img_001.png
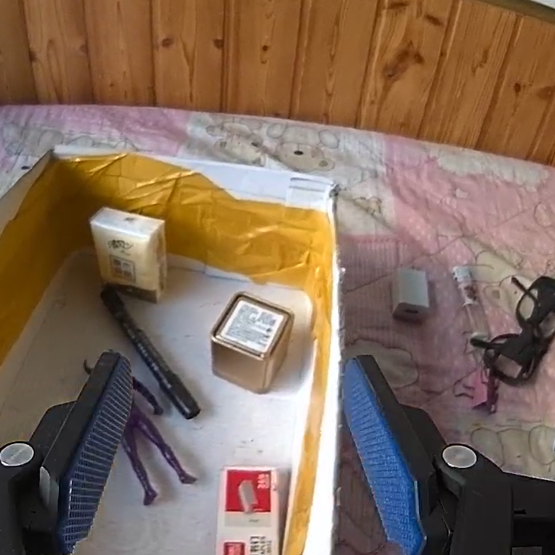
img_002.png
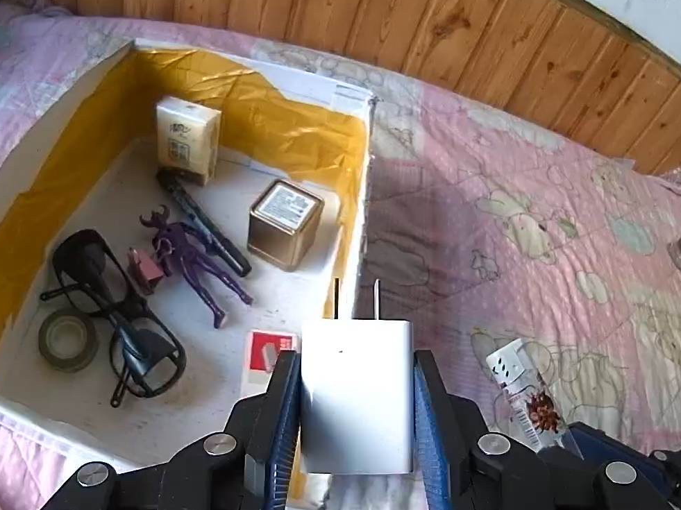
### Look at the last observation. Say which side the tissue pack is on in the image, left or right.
left

